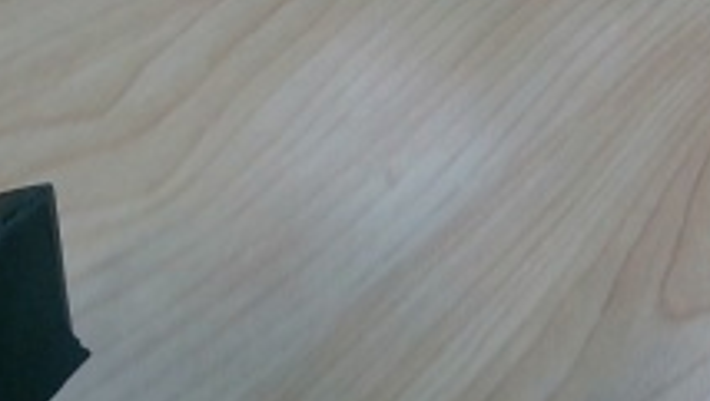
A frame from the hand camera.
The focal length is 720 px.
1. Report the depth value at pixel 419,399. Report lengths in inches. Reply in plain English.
Pixel 419,399 has a depth from the camera of 5.2 inches.
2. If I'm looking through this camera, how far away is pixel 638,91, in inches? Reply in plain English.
The estimated depth of pixel 638,91 from the camera is 6.9 inches.
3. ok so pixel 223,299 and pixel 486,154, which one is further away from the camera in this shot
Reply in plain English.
Between pixel 223,299 and pixel 486,154, the more distant from the lens is pixel 486,154.
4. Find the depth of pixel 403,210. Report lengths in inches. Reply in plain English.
Along the camera's viewing axis, pixel 403,210 is 6.1 inches out.
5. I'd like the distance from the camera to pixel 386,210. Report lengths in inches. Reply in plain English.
The distance between the lens and pixel 386,210 is 6.0 inches.
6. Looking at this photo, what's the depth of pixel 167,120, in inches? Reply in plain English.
Measured from the camera, pixel 167,120 is 6.4 inches away.
